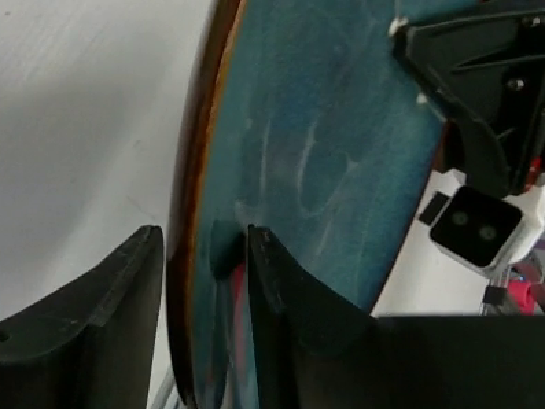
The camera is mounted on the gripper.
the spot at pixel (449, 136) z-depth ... 28.4cm
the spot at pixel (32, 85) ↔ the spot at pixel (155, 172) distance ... 10.8cm
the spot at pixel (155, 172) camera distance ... 38.3cm
